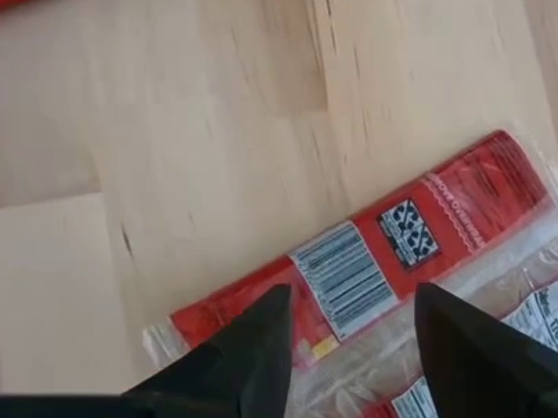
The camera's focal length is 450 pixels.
Q1. What's the camera's distance to point 110,309, in m? Digits only.
A1. 0.162

Q2. How much farther away does point 464,126 sit than point 461,321, in m? Digits only.
A2. 0.120

Q3. Who's farther from the camera here, point 162,15 or point 313,410?
A3. point 162,15

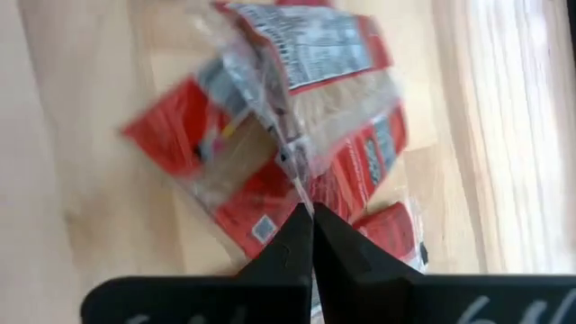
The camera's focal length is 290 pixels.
Q4. What's the camera's distance to point 346,18, in m? Digits only.
A4. 0.182

Q5. How much farther away does point 552,19 sit than point 213,35, in m? Digits only.
A5. 0.191

Q6. Who's farther from the camera here, point 391,251 or point 36,252?
A6. point 391,251

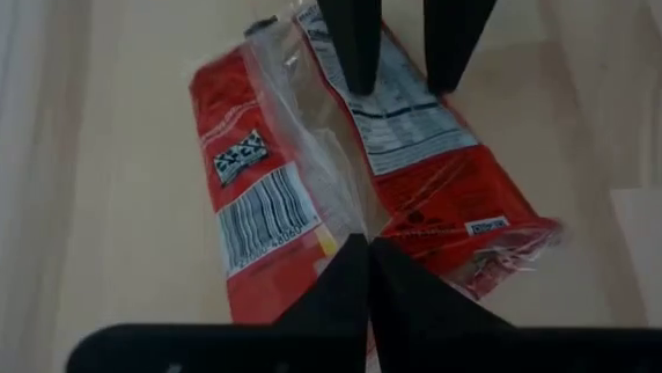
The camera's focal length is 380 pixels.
Q7. What's the camera's distance to point 462,203, in m? Digits only.
A7. 0.102

Q8. How much farther away does point 98,256 sit than point 399,261, in m? Digits only.
A8. 0.078

Q9. Who's farther from the camera here, point 299,200 or point 616,45?
A9. point 616,45

